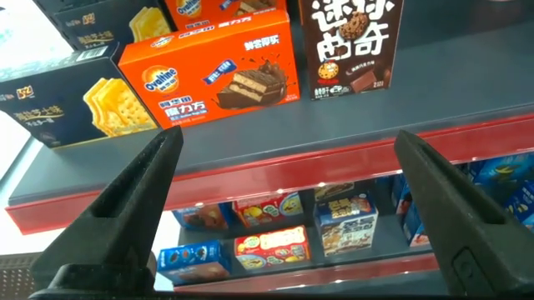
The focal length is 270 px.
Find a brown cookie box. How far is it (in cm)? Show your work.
Position in the image: (349, 26)
Endpoints: (306, 50), (395, 50)
Size in pixels = 395 − 306 = 89 px
Physical size ≈ 9.2 cm
Distance = focal length × physical size ÷ size in pixels = 270 × 9.2 ÷ 89 = 27.9 cm
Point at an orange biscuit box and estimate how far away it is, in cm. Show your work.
Position in the image: (209, 73)
Endpoints: (136, 90), (293, 52)
Size in pixels = √((293 − 136)² + (90 − 52)²) = 162 px
Physical size ≈ 17.2 cm
Distance = focal length × physical size ÷ size in pixels = 270 × 17.2 ÷ 162 = 28.7 cm
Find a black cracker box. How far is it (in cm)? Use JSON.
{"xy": [69, 98], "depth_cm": 31.1}
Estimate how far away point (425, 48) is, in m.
0.347
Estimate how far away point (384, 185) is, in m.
0.674
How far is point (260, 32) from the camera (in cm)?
25.7
